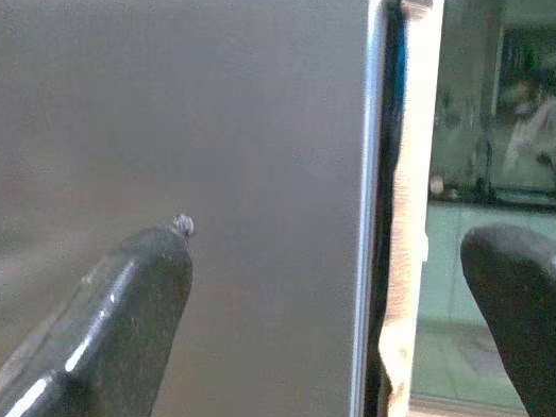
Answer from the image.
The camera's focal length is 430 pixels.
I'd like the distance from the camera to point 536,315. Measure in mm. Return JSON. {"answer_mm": 71}
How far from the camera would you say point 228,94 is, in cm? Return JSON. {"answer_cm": 28.8}
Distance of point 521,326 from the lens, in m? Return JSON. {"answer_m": 0.076}
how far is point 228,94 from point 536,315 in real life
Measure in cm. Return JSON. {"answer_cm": 24.9}
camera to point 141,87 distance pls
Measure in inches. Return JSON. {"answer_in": 11.8}
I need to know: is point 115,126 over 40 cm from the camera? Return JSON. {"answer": false}
